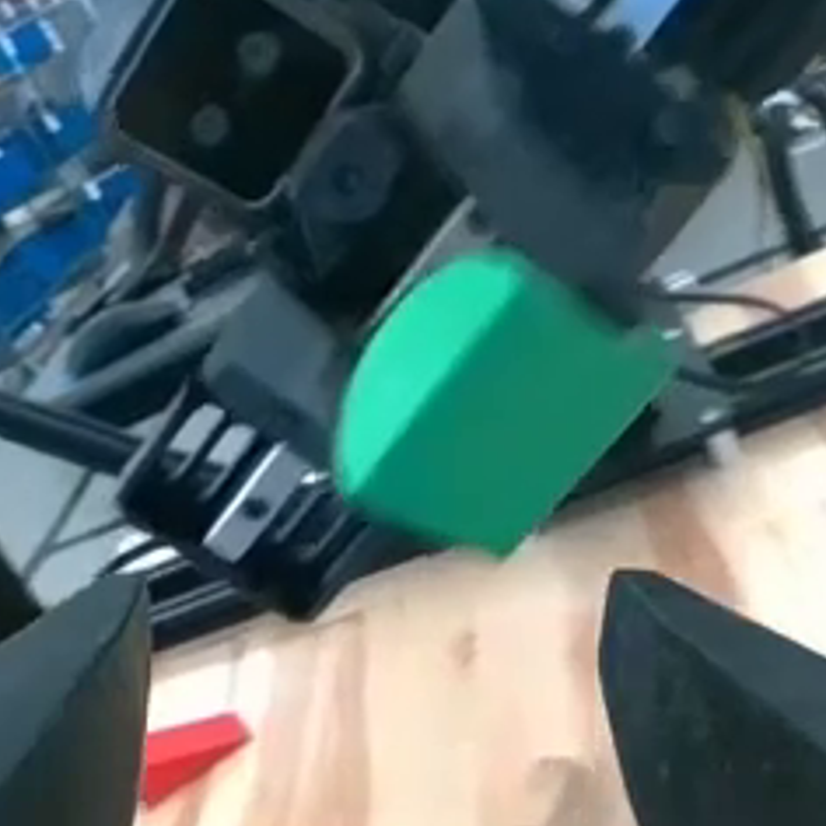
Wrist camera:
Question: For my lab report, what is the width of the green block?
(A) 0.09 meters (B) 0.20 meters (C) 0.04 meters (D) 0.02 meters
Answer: C

